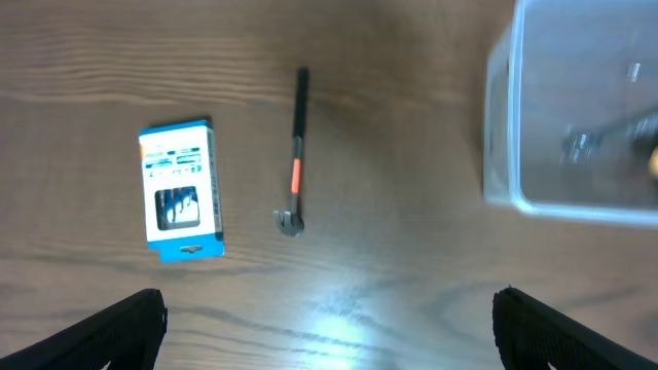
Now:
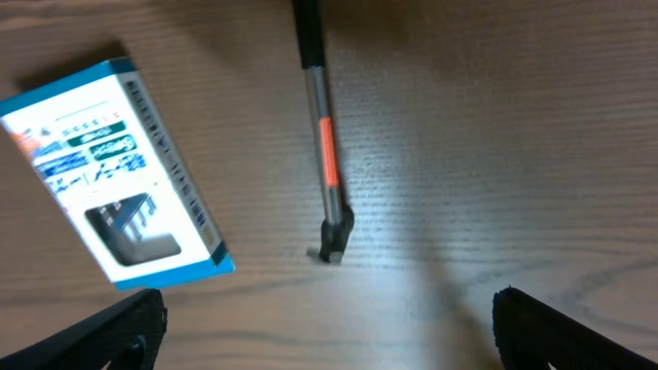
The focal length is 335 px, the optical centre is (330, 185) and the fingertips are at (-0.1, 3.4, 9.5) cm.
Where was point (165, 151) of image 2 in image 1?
[212, 168]
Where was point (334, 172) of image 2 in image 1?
[297, 187]
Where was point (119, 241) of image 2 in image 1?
[165, 215]
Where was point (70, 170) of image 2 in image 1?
[160, 166]
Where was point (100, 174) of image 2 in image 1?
[175, 171]
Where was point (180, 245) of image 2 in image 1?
[200, 220]
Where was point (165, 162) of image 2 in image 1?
[210, 173]
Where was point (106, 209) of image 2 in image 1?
[167, 193]
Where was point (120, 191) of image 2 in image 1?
[181, 183]
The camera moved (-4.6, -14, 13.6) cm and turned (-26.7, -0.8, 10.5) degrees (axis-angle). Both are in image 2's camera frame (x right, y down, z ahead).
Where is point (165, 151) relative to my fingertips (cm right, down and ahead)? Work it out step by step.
Same point in image 1: (212, 168)
Lens distortion: small
Without the rotation = (212, 168) rotated by (26.7, 0.8, -10.5) degrees = (186, 23)
Shift in y = 23 − 151 = -128 px
Pixels from centre = 23 − 185 = -162 px
Depth = (focal length × move down − pixels from centre × move ahead) / shift = (335 × (-14) − (-162) × 13.6) / (-128) = (-4690 − (-2203.2)) / (-128) = -2486.8 / (-128) = 19.4 cm
Right of the camera = (x − centre x) × depth / focal length = (165 − 330) × 19.4 / 335 = -9.6 cm
Down from the camera = (y − centre y) × depth / focal length = (151 − 185) × 19.4 / 335 = -2.0 cm
Offset = (right, down, depth) − fingertips = (-9.6, -2.0, 19.4) − (-0.1, 3.4, 9.5) = (-9.5, -5.4, 9.9) cm
Between the fingers? no
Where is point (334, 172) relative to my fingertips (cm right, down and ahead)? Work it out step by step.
Same point in image 1: (297, 187)
Lens distortion: small
Without the rotation = (297, 187) rotated by (26.7, 0.8, -10.5) degrees = (284, 27)
Shift in y = 27 − 172 = -145 px
Pixels from centre = 27 − 185 = -158 px
Depth = (focal length × move down − pixels from centre × move ahead) / shift = (335 × (-14) − (-158) × 13.6) / (-145) = (-4690 − (-2148.8)) / (-145) = -2541.2 / (-145) = 17.5 cm
Right of the camera = (x − centre x) × depth / focal length = (334 − 330) × 17.5 / 335 = 0.2 cm
Down from the camera = (y − centre y) × depth / focal length = (172 − 185) × 17.5 / 335 = -0.7 cm
Offset = (right, down, depth) − fingertips = (0.2, -0.7, 17.5) − (-0.1, 3.4, 9.5) = (0.3, -4.1, 8.0) cm
Between the fingers? no
